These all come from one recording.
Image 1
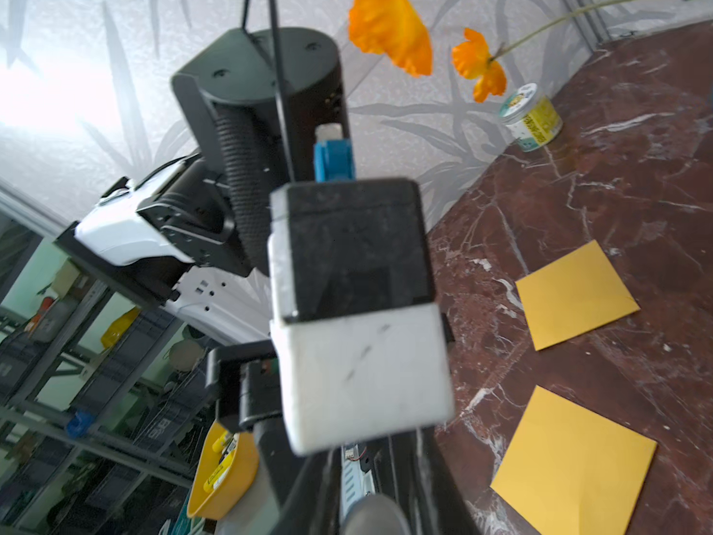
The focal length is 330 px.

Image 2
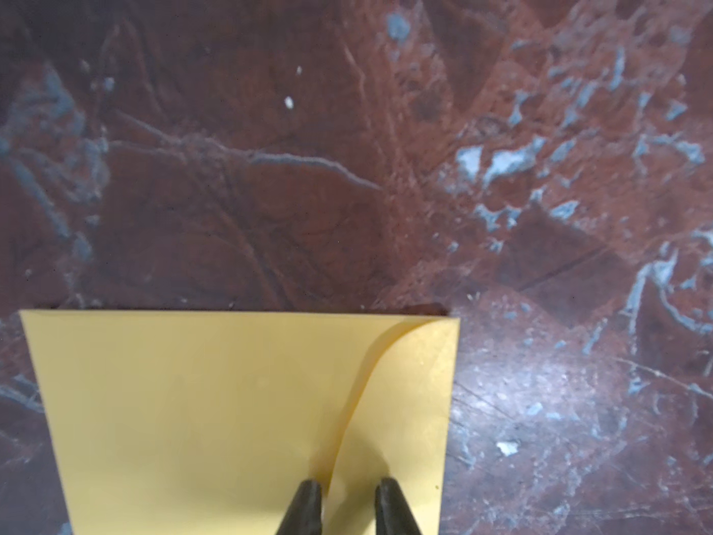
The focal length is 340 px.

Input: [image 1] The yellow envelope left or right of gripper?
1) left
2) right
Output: 2
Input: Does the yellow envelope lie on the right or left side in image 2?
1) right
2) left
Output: 2
